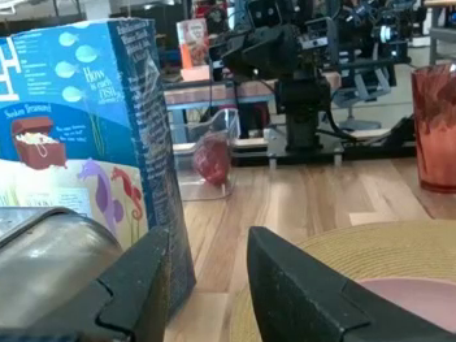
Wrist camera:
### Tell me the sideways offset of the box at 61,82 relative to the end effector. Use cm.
10.4 centimetres left

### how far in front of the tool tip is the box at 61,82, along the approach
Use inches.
9.8 inches

